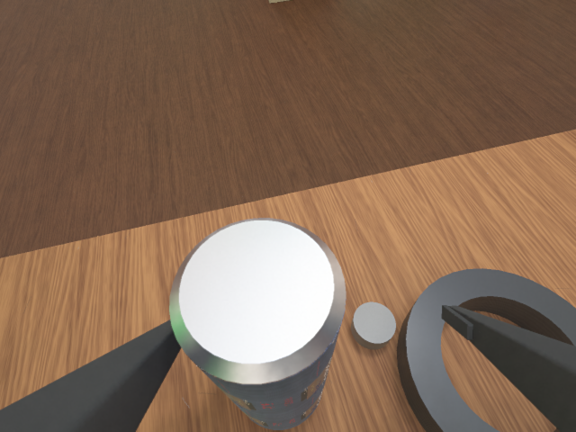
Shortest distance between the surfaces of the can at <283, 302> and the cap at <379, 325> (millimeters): 27 mm
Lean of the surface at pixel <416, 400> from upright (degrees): 0°
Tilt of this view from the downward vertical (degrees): 37°
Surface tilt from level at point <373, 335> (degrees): 0°
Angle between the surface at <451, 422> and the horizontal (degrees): 0°
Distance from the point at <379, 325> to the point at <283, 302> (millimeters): 137 mm
